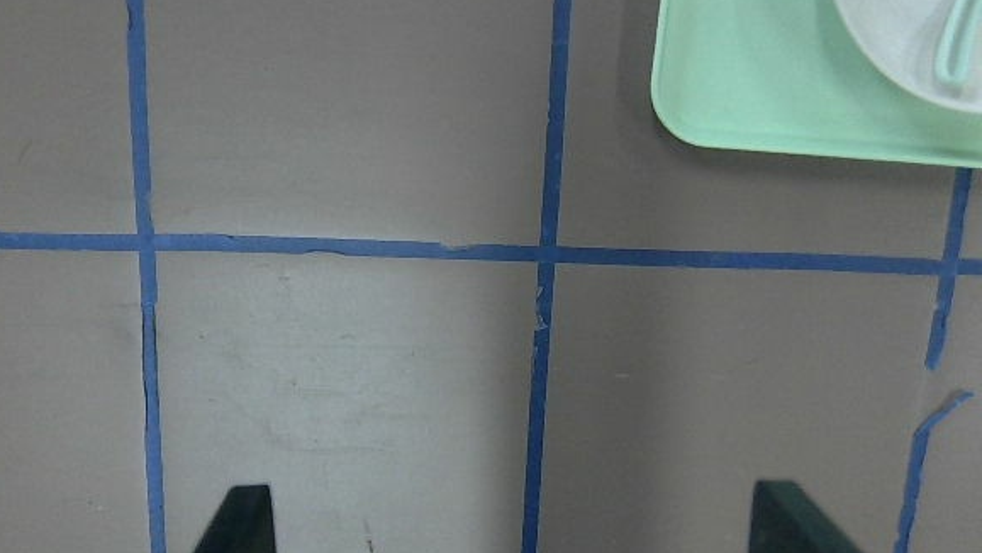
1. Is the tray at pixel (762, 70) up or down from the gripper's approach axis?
Up.
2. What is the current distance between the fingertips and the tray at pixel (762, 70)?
379 mm.
